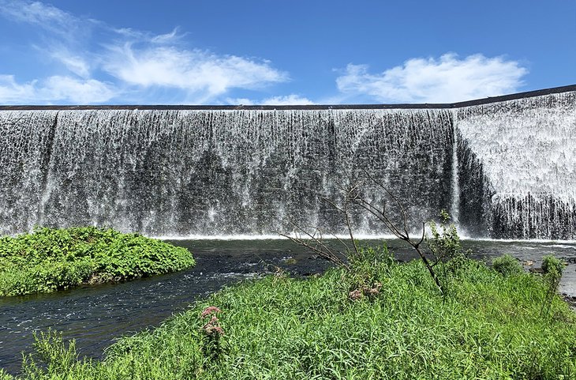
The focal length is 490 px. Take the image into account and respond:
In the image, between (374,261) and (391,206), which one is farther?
(391,206)

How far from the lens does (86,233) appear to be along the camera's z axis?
10664 millimetres

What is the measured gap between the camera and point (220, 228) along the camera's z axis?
59.0ft

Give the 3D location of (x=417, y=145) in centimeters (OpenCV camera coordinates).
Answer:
(480, -165, 1841)

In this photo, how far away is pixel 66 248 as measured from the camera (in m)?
10.1

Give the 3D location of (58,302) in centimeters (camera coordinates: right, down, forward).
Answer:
(-367, 179, 791)

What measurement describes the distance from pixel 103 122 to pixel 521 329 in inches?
688

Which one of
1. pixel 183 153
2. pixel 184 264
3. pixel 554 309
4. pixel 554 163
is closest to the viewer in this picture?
pixel 554 309

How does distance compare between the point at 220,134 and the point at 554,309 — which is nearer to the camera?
the point at 554,309

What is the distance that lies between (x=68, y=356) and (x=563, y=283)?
25.3 ft

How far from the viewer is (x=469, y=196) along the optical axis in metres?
17.4

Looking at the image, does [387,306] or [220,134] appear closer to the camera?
[387,306]

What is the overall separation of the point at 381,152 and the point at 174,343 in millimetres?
14659

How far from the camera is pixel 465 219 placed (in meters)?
17.4

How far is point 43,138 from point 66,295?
1235 centimetres

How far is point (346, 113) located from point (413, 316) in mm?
15027

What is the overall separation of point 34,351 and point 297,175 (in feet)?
44.4

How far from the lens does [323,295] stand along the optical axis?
588 cm

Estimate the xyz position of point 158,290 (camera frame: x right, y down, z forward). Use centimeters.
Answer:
(-225, 174, 859)

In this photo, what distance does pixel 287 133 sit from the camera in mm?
18922

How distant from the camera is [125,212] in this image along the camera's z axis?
17969mm

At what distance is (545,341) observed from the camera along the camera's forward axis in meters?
4.48

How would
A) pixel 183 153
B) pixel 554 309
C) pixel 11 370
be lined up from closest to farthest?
1. pixel 11 370
2. pixel 554 309
3. pixel 183 153
